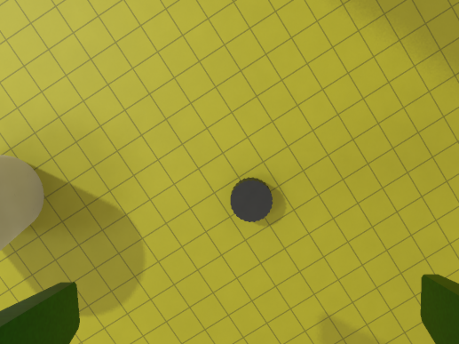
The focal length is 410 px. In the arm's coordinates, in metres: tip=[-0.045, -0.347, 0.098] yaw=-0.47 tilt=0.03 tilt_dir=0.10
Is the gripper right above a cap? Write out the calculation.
Cap: at (251, 199)
Where the gripper would land: (245, 213)
Error right in the picture ≈ 0.004 m
Error up in the picture ≈ 0.009 m
Picture right, in the arm's axes = (cos(yaw), sin(yaw)) = (cos(-0.47), sin(-0.47)) = (0.892, -0.453)
Picture up, in the arm's axes = (-sin(yaw), cos(yaw)) = (0.453, 0.892)
Move = error right × picture right + error up × picture up = 0.004 × (0.892, -0.453) + 0.009 × (0.453, 0.892) = (0.008, 0.006) m
Goal = tip + move = (-0.045, -0.347) + (0.008, 0.006) = (-0.037, -0.341) m
Distance to move = √(0.008² + 0.006²) = 0.010 m
Lined up (within 0.02 m)? 0.010 < 0.02, so yes
